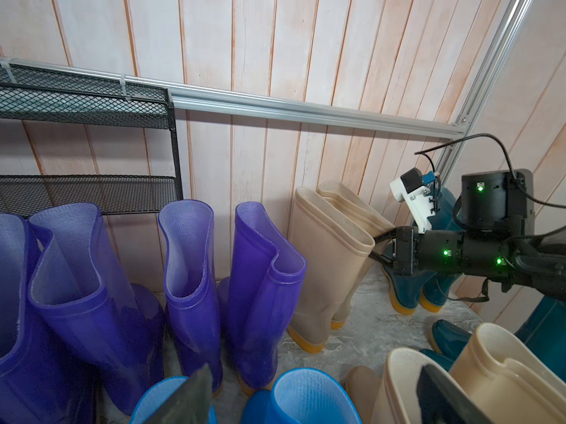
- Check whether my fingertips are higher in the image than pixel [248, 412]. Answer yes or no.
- Yes.
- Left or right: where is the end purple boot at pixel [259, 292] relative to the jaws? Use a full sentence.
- With respect to the fingers, the end purple boot at pixel [259, 292] is located on the left.
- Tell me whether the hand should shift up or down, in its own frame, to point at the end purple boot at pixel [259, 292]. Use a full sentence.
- To aim directly at the end purple boot at pixel [259, 292], the end effector must shift, in its own frame, down.
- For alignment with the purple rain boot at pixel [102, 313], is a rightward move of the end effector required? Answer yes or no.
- No.
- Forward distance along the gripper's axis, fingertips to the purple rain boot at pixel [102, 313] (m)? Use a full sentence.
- The remaining forward travel before the fingers are even with the purple rain boot at pixel [102, 313] is 0.102 metres.
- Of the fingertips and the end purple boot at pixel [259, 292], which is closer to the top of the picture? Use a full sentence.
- The end purple boot at pixel [259, 292] is nearer the top of the picture than the fingertips.
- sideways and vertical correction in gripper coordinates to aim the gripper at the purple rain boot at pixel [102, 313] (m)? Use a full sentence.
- In the gripper's own frame, pointing the fingers straight at the purple rain boot at pixel [102, 313] calls for a shift of 0.180 metres to the left and 0.067 metres down.
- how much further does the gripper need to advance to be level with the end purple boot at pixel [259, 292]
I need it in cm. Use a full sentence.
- The fingertips would draw even with the end purple boot at pixel [259, 292] after a forward move of 17.4 centimetres.
